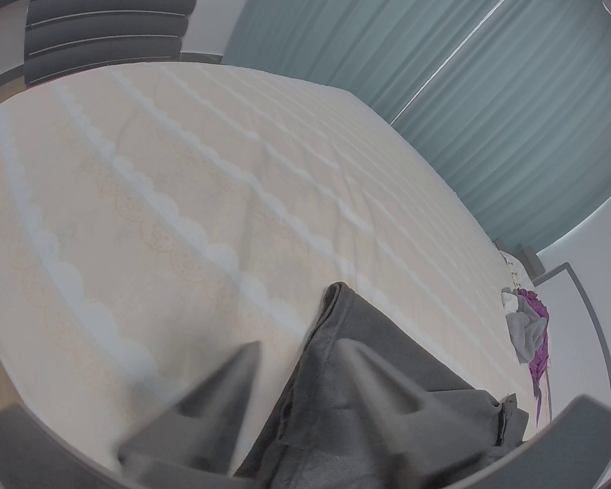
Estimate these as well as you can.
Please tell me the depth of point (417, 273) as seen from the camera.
10.3 in

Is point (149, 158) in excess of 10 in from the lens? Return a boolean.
false

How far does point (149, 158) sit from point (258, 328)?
6.3 in

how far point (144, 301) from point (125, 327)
0.7 in

